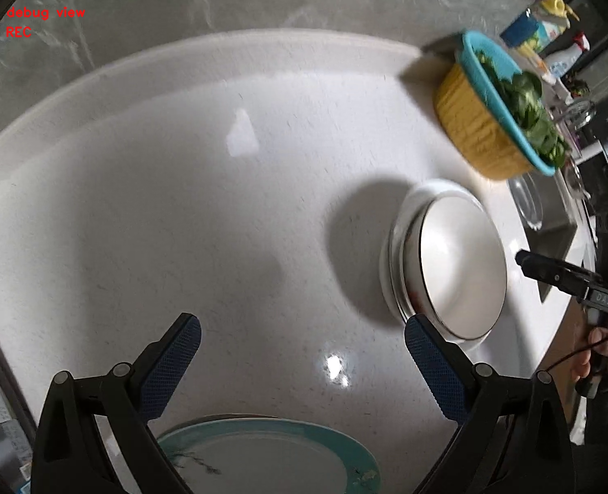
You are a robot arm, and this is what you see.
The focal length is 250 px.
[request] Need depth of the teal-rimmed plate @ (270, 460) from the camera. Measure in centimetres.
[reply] Looks like 15.3 centimetres.
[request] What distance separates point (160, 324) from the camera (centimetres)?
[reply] Approximately 15.4 centimetres.
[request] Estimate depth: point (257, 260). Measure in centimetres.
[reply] I'd say 18.2 centimetres.
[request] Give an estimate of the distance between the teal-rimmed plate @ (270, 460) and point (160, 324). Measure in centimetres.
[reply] They're about 14.3 centimetres apart.
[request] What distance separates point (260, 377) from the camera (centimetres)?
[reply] The depth is 16.4 centimetres.
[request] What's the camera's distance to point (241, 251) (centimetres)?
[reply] About 18.0 centimetres.
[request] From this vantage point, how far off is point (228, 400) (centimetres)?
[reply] It's 15.4 centimetres away.
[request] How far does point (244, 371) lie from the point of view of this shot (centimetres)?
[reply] Depth: 16.2 centimetres.
